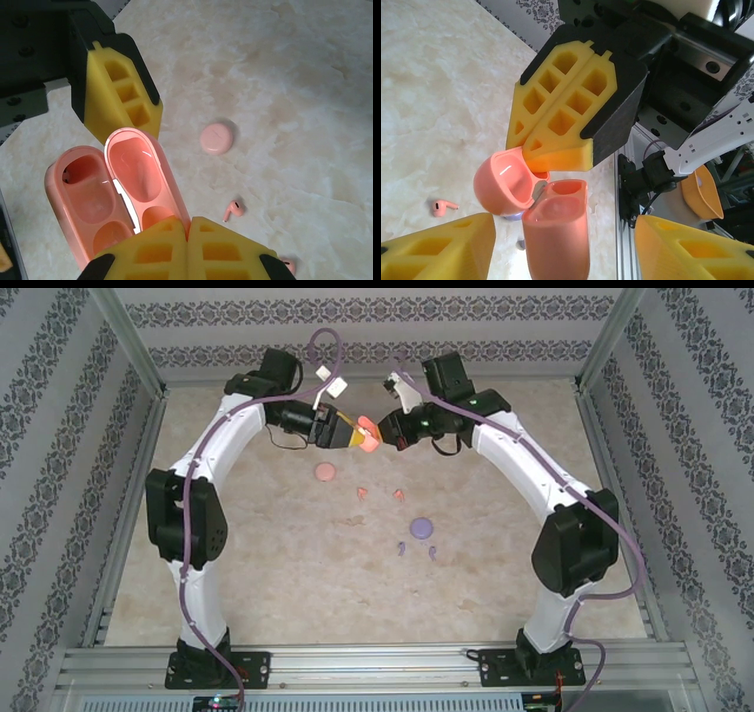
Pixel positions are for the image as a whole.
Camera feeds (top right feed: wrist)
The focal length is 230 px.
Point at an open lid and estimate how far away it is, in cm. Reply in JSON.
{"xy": [500, 181], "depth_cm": 7.0}
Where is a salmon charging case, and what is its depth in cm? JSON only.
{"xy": [556, 233], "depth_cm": 6.6}
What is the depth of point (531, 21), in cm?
64.3
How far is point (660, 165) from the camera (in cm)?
51.3
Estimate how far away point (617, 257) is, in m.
0.46
